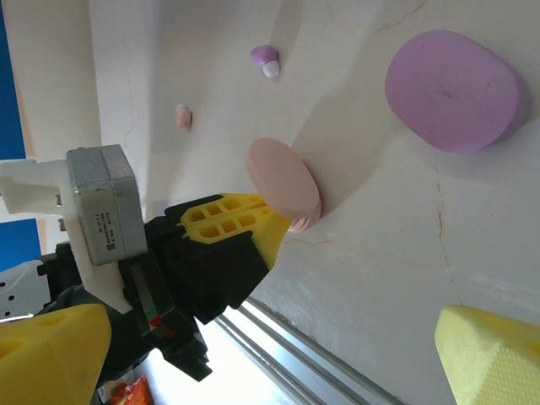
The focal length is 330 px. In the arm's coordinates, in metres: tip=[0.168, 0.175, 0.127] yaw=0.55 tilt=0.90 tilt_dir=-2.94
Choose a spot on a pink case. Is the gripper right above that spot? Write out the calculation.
Pink case: pixel (452, 90)
Going straight down, the gripper lands at: (450, 239)
Error right in the picture ~ 0.005 m
Error up in the picture ~ 0.070 m
Picture right, in the arm's axes = (cos(yaw), sin(yaw)) = (cos(0.55), sin(0.55)) = (0.853, 0.523)
Picture up, in the arm's axes = (-sin(yaw), cos(yaw)) = (-0.523, 0.853)
Move = error right * picture right + error up * picture up = 0.005 * (0.853, 0.523) + 0.070 * (-0.523, 0.853) = (-0.032, 0.062) m
New position = tip + move = (0.168, 0.175) + (-0.032, 0.062) = (0.136, 0.237) m
Distance to move = sqrt((-0.032)**2 + 0.062**2) = 0.070 m
Lined up (within 0.02 m)? 0.070 >= 0.02, so no
